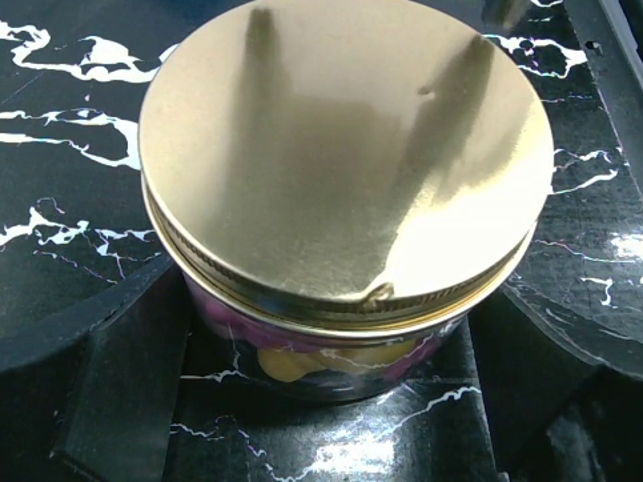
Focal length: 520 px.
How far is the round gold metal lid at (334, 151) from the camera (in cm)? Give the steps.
True size ~ 7.7 cm
Opposite edges: (143, 162), (550, 139)
Size in pixels = sqrt((550 - 143)**2 + (162 - 139)**2) = 408 px
Depth = focal length * true size / size in pixels = 520 * 7.7 / 408 = 9.8 cm
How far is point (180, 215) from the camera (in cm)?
8.7
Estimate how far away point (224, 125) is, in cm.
9.9
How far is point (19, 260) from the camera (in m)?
0.15
